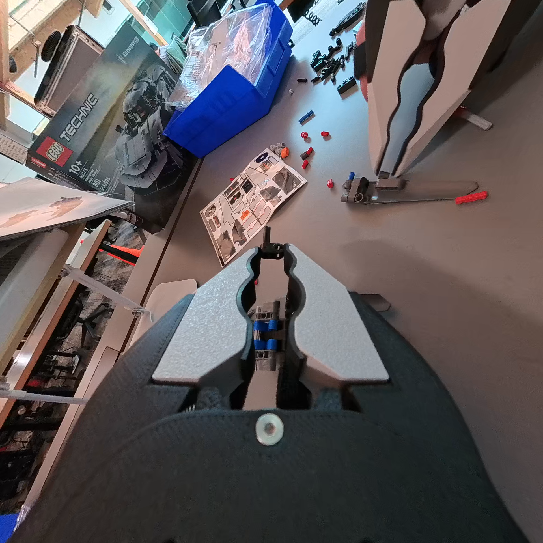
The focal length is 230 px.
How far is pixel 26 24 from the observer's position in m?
4.76

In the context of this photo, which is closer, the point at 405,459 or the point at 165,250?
the point at 405,459

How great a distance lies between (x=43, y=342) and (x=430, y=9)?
5.994 ft

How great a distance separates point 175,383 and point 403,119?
283 millimetres

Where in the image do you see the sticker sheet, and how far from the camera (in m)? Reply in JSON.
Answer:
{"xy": [252, 205], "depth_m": 0.326}

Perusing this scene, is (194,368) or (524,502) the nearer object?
(194,368)

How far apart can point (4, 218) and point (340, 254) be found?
0.40 meters

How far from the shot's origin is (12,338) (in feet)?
0.72

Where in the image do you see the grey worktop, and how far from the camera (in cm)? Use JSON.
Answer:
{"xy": [411, 293], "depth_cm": 15.4}

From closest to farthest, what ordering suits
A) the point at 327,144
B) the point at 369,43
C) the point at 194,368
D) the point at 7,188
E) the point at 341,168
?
the point at 194,368 < the point at 369,43 < the point at 341,168 < the point at 327,144 < the point at 7,188

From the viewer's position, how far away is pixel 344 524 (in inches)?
1.48

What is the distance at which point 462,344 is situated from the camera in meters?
0.13

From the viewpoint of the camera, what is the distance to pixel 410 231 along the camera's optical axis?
0.17 metres

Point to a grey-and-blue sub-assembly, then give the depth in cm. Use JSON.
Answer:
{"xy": [266, 338], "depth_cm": 20.0}

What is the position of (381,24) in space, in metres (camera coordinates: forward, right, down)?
(0.150, 0.073, -0.163)

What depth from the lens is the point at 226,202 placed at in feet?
1.26

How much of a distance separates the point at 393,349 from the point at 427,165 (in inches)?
7.10

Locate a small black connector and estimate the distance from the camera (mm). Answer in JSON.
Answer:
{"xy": [272, 249], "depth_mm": 141}

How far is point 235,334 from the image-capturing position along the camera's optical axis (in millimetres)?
76

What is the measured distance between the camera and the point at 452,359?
127mm

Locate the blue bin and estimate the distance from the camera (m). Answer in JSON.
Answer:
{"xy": [229, 103], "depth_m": 0.438}

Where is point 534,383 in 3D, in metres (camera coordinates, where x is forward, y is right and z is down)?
(0.105, 0.121, 0.052)
